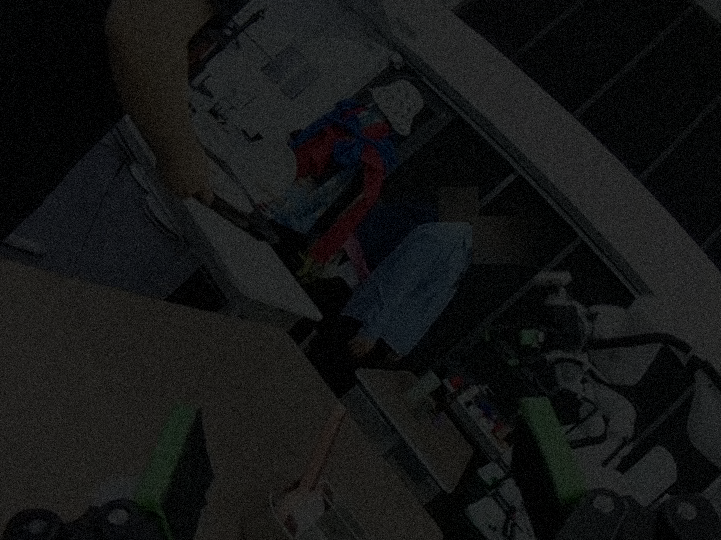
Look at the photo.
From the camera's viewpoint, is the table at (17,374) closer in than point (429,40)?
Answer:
yep
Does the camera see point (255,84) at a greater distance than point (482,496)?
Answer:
yep
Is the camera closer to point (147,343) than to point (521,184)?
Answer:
yep
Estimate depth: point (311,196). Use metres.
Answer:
2.48 m
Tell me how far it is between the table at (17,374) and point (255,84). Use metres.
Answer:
4.79 m
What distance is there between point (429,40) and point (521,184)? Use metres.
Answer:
1.47 m
